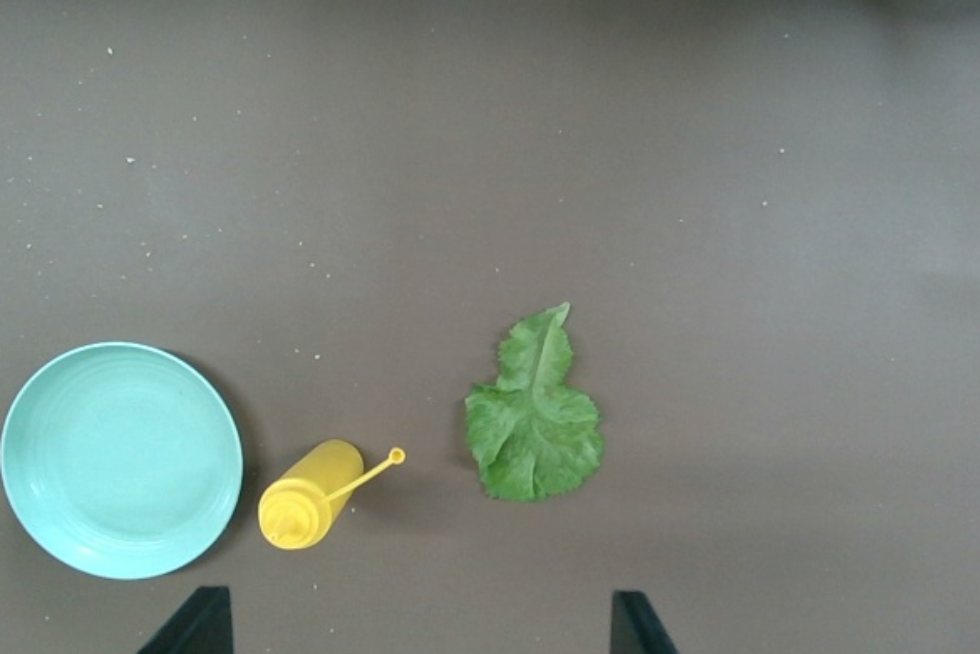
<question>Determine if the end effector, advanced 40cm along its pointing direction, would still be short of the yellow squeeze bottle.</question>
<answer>no</answer>
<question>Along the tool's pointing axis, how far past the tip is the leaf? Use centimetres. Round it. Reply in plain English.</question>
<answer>I'd say 37cm.</answer>
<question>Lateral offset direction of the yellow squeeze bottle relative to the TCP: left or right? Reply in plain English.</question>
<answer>It's left for the yellow squeeze bottle.</answer>
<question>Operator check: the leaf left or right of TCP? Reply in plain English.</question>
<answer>Right!</answer>
